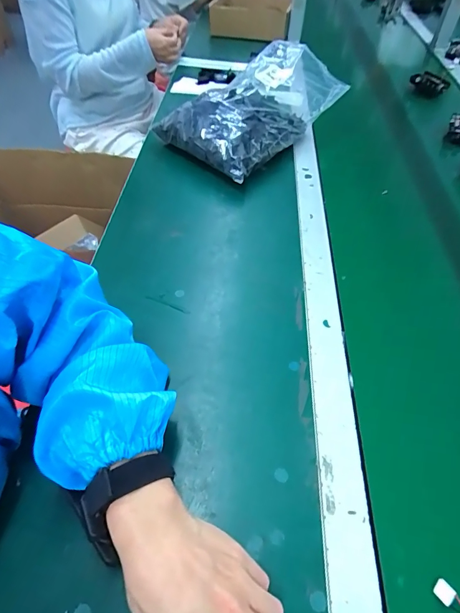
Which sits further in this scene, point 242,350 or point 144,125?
point 144,125

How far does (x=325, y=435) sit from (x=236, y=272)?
0.802 feet

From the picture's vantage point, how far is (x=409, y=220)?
71.9 cm

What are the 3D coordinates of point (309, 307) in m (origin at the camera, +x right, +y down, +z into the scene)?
(0.103, 0.001, 0.474)

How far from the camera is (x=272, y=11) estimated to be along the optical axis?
3.524ft

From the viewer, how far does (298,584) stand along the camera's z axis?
29.8 centimetres

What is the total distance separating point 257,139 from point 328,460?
20.25 inches

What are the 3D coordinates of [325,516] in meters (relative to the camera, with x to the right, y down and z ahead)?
(0.085, 0.187, 0.327)

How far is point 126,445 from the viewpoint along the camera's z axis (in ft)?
0.91

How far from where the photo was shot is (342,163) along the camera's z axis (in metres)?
0.73

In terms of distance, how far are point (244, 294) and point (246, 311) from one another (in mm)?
30

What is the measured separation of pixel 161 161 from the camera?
2.361ft

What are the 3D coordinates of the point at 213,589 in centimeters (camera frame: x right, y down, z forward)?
(-1.1, 19.0, 24.7)

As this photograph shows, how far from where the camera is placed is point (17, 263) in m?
0.28

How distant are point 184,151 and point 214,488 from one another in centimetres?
57.0

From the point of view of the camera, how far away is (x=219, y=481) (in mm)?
346

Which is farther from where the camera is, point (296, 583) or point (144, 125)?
point (144, 125)

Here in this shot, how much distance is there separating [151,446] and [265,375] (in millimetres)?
169

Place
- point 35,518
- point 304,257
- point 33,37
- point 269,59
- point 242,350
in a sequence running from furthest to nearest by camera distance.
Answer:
1. point 33,37
2. point 269,59
3. point 304,257
4. point 242,350
5. point 35,518

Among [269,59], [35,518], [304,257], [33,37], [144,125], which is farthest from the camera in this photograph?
[144,125]

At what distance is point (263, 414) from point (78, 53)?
3.471 feet

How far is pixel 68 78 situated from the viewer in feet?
3.32

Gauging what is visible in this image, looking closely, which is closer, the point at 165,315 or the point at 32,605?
the point at 32,605
